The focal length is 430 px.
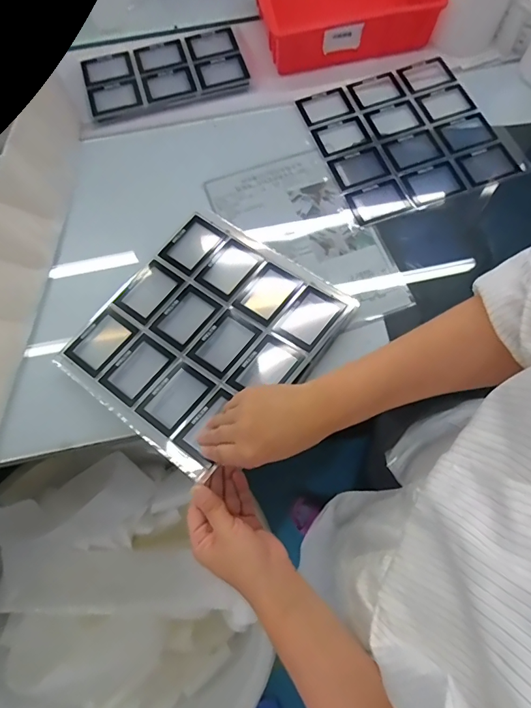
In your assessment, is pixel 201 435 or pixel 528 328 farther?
pixel 201 435

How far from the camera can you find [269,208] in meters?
0.681

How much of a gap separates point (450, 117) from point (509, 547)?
70.0 centimetres

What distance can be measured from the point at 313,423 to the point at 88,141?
2.041 feet

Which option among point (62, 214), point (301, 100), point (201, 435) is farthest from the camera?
point (301, 100)

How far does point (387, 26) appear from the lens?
2.340 feet

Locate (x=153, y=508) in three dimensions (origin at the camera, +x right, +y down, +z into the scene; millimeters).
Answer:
(-222, 308, 855)

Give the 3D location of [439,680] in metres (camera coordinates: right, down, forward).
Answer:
(0.092, 0.173, 0.228)

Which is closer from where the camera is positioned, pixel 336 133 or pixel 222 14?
pixel 336 133

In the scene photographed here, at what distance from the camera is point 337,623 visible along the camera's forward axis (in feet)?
1.240

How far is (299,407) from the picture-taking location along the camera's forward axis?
16.21 inches

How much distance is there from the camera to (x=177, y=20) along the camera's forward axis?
81.0cm

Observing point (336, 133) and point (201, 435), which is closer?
point (201, 435)

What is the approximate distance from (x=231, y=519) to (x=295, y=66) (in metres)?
0.748

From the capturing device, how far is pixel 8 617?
73.4 cm

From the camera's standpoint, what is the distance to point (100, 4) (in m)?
0.789

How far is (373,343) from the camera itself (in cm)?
58.5

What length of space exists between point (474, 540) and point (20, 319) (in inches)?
23.74

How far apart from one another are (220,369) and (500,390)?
32.7 centimetres

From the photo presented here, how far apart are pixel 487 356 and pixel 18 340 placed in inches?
22.75

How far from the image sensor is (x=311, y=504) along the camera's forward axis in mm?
1191

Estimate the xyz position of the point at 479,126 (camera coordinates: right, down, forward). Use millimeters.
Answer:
(345, -367, 696)

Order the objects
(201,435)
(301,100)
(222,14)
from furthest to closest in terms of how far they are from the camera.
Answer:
(222,14), (301,100), (201,435)
